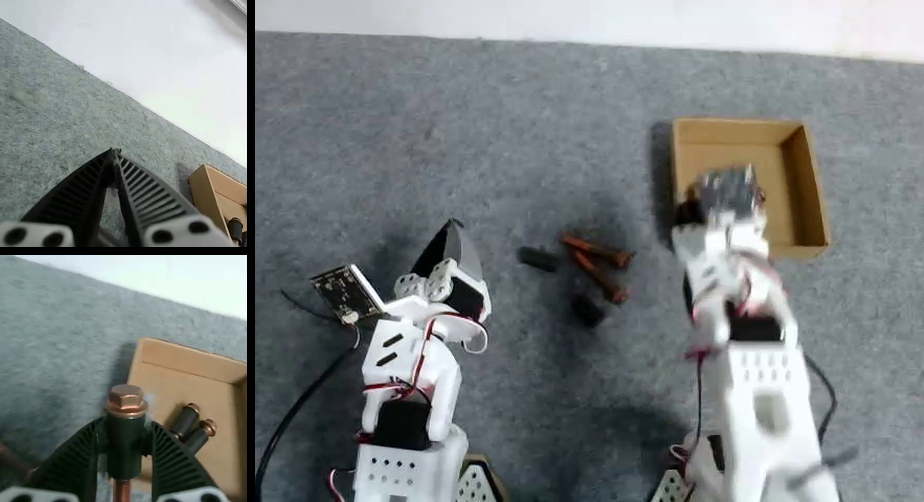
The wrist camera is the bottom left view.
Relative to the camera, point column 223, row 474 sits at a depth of 228 mm.
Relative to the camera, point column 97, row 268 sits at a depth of 383 mm.
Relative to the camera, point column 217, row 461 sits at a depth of 235 mm.
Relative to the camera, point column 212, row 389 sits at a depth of 289 mm.
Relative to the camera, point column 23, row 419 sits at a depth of 234 mm.
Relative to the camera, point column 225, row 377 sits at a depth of 293 mm.
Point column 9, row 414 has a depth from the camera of 235 mm.
